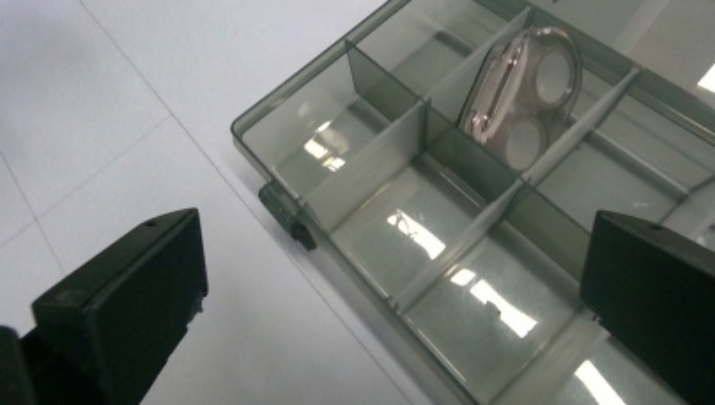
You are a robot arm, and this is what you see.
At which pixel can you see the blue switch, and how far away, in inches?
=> No blue switch in view, so I can't say.
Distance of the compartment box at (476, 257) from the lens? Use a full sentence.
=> The distance from the camera to the compartment box at (476, 257) is 6 inches.
